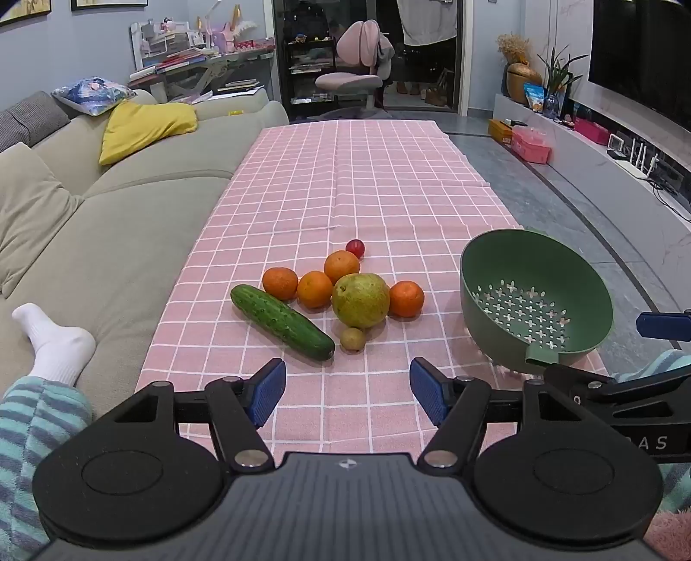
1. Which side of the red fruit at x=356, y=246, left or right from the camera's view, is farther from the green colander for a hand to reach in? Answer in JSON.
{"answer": "left"}
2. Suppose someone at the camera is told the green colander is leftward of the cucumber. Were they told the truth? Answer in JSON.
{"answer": "no"}
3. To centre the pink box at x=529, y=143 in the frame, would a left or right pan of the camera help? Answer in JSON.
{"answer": "right"}
